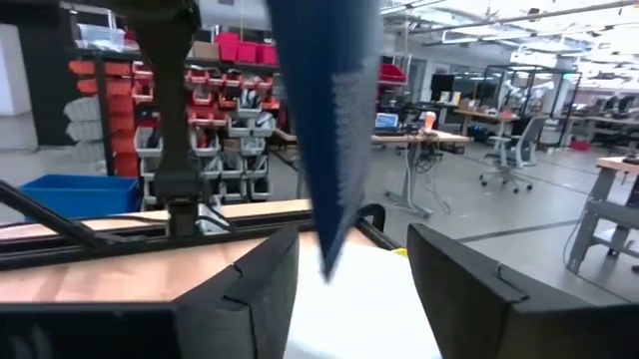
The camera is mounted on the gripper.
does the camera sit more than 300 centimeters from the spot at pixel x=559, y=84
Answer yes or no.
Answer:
Yes
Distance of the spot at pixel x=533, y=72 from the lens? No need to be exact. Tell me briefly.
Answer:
The range from the camera to the spot at pixel x=533, y=72 is 4.93 meters.
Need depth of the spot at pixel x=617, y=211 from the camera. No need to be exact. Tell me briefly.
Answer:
In camera coordinates, the spot at pixel x=617, y=211 has a depth of 2.07 meters.
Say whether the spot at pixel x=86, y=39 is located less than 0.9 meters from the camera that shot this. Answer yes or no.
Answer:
No
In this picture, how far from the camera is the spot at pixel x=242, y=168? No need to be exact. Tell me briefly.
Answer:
From the viewpoint of this photo, the spot at pixel x=242, y=168 is 2.24 meters away.
